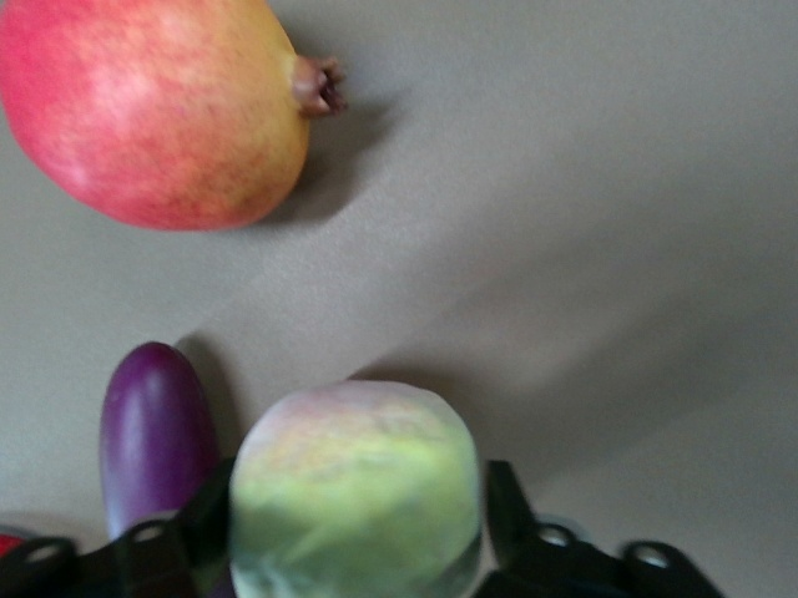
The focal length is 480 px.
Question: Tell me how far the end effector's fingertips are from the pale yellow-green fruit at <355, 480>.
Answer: About 5.1 centimeters

